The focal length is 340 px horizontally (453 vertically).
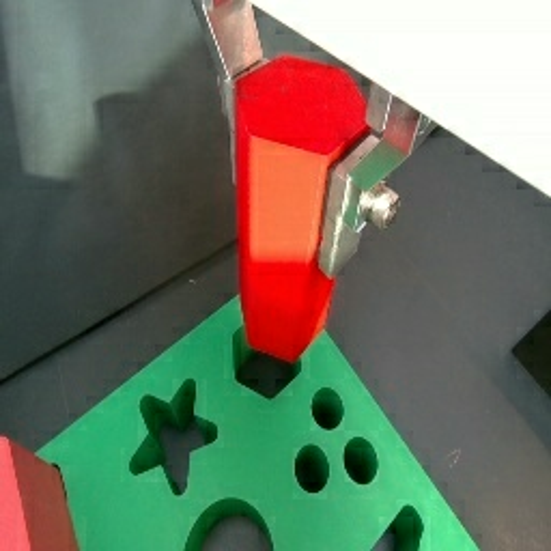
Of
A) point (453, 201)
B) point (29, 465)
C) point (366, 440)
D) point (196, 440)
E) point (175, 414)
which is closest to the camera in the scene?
point (29, 465)

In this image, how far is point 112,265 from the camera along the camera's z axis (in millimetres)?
306

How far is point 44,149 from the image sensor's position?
10.84 inches

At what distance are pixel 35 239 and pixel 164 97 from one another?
0.144 metres

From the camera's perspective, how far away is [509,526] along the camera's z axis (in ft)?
0.797

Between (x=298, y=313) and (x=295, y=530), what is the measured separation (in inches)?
4.29

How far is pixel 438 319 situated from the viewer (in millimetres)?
319

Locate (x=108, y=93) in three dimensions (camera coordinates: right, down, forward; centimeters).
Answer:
(-13.9, -12.0, 28.9)

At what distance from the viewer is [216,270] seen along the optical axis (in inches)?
13.47

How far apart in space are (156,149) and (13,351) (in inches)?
7.02

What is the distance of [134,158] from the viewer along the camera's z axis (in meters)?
0.303

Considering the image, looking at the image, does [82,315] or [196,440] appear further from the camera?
[82,315]

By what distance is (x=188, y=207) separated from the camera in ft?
1.074

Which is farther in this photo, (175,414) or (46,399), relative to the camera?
(46,399)

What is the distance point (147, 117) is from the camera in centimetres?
30.3

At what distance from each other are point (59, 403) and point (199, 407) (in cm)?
13.9

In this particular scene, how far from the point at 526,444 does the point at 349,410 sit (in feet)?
0.528

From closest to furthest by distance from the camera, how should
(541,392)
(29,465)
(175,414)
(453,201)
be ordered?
(29,465), (175,414), (541,392), (453,201)

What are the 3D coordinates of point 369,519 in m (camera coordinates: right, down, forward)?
(0.060, 0.108, 0.199)

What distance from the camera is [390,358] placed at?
0.988 feet

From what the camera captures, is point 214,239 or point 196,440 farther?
point 214,239

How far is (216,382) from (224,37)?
169mm

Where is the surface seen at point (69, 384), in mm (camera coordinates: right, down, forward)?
(-171, 68, 287)
